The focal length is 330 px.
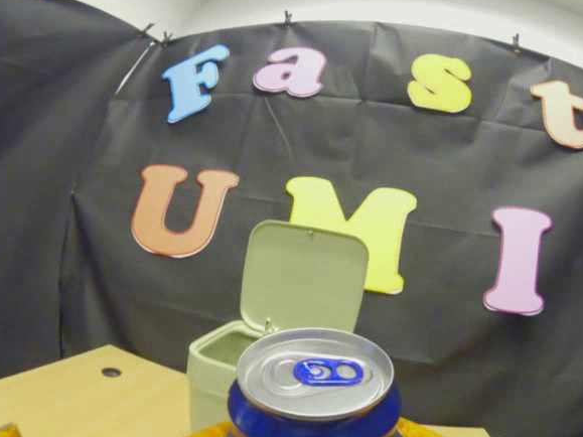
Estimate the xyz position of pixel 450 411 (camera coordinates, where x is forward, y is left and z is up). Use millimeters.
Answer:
(623, -423, -562)

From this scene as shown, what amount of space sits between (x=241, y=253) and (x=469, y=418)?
2.726 feet

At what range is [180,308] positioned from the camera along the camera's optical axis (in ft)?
2.77

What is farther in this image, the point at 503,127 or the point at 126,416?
the point at 503,127

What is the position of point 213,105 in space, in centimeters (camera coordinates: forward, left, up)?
(101.7, 26.6, 45.0)

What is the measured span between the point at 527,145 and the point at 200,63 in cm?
114.5

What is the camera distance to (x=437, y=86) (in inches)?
32.99

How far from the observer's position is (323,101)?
95.4 cm

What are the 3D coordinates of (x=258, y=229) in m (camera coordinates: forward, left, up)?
(0.517, 0.054, -0.018)

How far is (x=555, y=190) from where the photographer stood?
2.103ft

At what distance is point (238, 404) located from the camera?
0.303ft

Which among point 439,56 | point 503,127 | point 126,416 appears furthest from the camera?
point 439,56

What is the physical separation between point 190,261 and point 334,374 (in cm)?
84.3

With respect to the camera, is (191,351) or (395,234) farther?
(395,234)

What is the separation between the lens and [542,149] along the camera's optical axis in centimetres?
68.2

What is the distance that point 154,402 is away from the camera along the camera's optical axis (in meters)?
0.59

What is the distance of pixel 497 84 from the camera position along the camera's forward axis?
0.77 metres

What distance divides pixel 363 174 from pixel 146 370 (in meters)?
0.88

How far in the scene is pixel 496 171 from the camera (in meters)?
0.74

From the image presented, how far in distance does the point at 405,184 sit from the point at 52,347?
126.8cm

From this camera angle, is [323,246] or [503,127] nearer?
[323,246]

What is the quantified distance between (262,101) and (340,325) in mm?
838

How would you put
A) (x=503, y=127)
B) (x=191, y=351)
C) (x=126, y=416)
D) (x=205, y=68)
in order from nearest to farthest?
(x=191, y=351)
(x=126, y=416)
(x=503, y=127)
(x=205, y=68)
